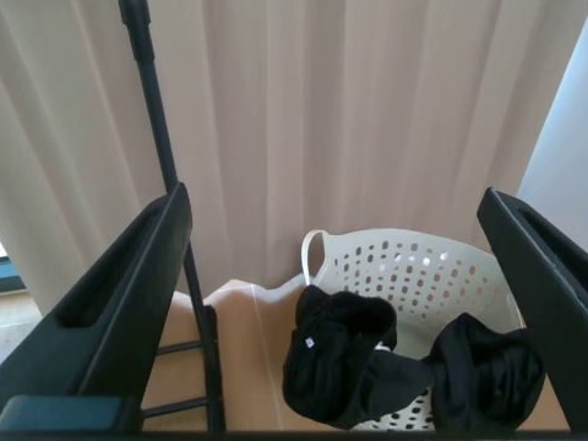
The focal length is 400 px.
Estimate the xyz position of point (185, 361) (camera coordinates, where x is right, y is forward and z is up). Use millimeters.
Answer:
(-290, 1075, -383)

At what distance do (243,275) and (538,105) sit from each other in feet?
3.202

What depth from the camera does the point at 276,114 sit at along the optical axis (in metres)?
0.911

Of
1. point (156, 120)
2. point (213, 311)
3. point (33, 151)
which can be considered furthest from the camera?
point (213, 311)

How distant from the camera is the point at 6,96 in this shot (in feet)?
2.636

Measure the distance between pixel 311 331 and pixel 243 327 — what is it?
1.619ft

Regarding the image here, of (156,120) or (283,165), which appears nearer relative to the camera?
(156,120)

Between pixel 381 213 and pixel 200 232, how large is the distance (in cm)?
52.4

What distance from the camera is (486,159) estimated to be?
1156 millimetres

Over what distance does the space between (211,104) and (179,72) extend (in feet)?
0.338

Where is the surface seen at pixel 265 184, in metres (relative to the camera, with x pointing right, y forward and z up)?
(-0.069, 1.002, 0.090)

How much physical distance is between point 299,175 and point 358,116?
215 mm

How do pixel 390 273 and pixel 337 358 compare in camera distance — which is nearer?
pixel 337 358

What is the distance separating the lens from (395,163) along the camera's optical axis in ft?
3.529

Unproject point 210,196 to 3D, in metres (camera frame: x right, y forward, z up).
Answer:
(-0.214, 1.036, 0.061)

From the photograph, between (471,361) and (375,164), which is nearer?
(471,361)

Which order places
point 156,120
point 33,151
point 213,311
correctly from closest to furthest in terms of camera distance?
point 156,120 < point 33,151 < point 213,311

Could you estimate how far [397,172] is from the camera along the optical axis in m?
1.095

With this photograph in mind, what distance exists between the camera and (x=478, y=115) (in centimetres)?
105.6

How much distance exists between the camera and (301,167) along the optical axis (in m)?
1.036

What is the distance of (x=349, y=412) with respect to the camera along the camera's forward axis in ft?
2.065

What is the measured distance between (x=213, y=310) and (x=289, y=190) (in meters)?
0.423

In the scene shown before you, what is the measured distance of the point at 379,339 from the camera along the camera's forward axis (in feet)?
2.135
